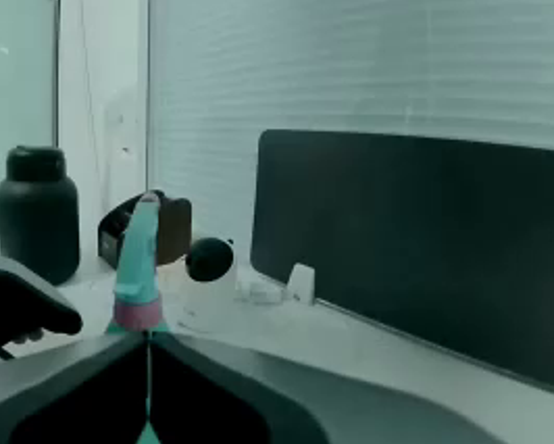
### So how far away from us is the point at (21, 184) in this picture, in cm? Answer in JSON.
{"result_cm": 35.2}

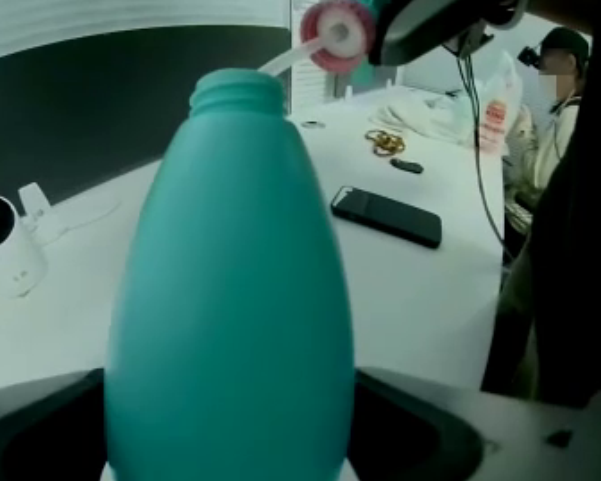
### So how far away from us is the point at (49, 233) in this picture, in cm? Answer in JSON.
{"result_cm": 28.2}

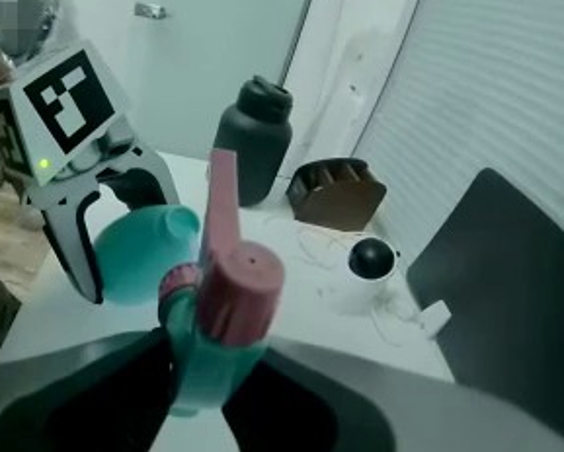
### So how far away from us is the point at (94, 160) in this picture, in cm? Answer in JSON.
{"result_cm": 18.0}

